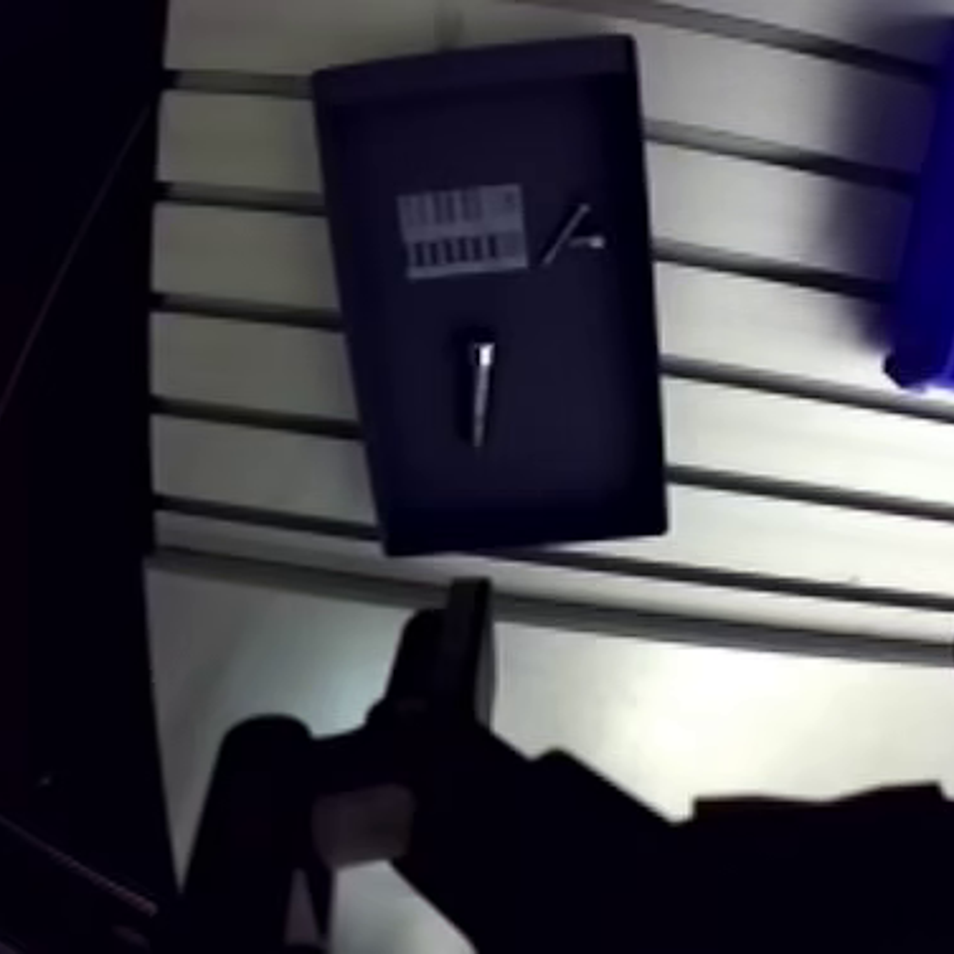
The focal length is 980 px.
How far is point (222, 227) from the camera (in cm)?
39.5
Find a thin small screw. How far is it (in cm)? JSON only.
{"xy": [564, 237], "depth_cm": 38.9}
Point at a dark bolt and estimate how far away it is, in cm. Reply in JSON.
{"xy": [478, 389], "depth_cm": 40.8}
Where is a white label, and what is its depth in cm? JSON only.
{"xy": [463, 237], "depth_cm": 39.3}
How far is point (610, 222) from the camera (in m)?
0.391
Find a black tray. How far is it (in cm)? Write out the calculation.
Position in the image: (529, 483)
Endpoints: (342, 314), (653, 282)
Apparent span = √((653 − 342)² + (314 − 282)²) = 313 px
Real span ≈ 12.8 cm
Depth = focal length × real span / apparent span = 980 × 12.8 / 313 = 40.1 cm
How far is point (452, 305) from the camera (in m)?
0.404
